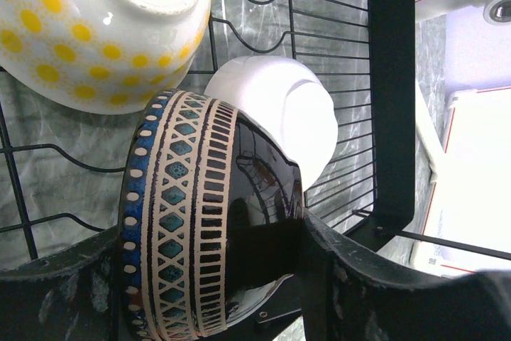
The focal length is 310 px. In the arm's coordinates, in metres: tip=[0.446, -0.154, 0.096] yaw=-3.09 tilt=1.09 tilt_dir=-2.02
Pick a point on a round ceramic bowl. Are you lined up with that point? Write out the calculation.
Round ceramic bowl: at (211, 212)
Spot straight below the gripper: (150, 197)
Gap right in the picture ≈ -0.039 m, ignoring height (the point only appears right of the landing spot because of the viewpoint)
Gap up in the picture ≈ 0.005 m, ignoring height (the point only appears below the landing spot because of the viewpoint)
Picture right, in the arm's axes = (cos(yaw), sin(yaw)) = (cos(-3.09), sin(-3.09)) = (-0.999, -0.052)
Picture up, in the arm's axes = (-sin(yaw), cos(yaw)) = (0.052, -0.999)
Move = gap right × picture right + gap up × picture up = -0.039 × (-0.999, -0.052) + 0.005 × (0.052, -0.999) = (0.039, -0.003) m
Target = tip + move = (0.446, -0.154) + (0.039, -0.003) = (0.485, -0.157) m
Length of the move = √(0.039² + (-0.003)²) = 0.039 m
Lined up (within 0.02 m)? 0.039 ≥ 0.02, so no
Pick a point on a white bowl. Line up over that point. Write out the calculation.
White bowl: at (265, 84)
Spot straight below the gripper: (150, 197)
Gap right in the picture ≈ 0.039 m
Gap up in the picture ≈ 0.070 m
Picture right, in the arm's axes = (cos(yaw), sin(yaw)) = (cos(-3.09), sin(-3.09)) = (-0.999, -0.052)
Picture up, in the arm's axes = (-sin(yaw), cos(yaw)) = (0.052, -0.999)
Move = gap right × picture right + gap up × picture up = 0.039 × (-0.999, -0.052) + 0.070 × (0.052, -0.999) = (-0.035, -0.072) m
Target = tip + move = (0.446, -0.154) + (-0.035, -0.072) = (0.411, -0.226) m
Length of the move = √((-0.035)² + (-0.072)²) = 0.080 m
Already lined up (within 0.02 m)? 0.080 ≥ 0.02, so no
